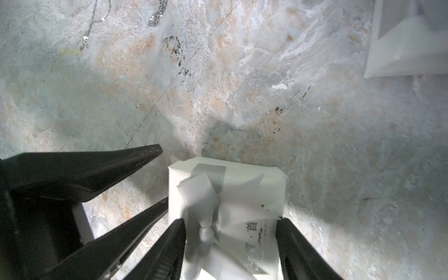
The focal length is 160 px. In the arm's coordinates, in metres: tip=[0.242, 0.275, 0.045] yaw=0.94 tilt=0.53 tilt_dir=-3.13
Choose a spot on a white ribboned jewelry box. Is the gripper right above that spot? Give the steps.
White ribboned jewelry box: at (248, 240)
Where the gripper would land: (229, 228)
Gap right in the picture ≈ 0.012 m
Gap up in the picture ≈ -0.004 m
Picture right, in the arm's axes = (cos(yaw), sin(yaw)) = (cos(0.94), sin(0.94)) = (0.590, 0.808)
Picture up, in the arm's axes = (-sin(yaw), cos(yaw)) = (-0.808, 0.590)
Move = gap right × picture right + gap up × picture up = 0.012 × (0.590, 0.808) + (-0.004) × (-0.808, 0.590) = (0.010, 0.007) m
Target = tip + move = (0.242, 0.275) + (0.010, 0.007) = (0.252, 0.282) m
Length of the move = √(0.010² + 0.007²) = 0.012 m
Lined up (within 0.02 m)? 0.012 < 0.02, so yes
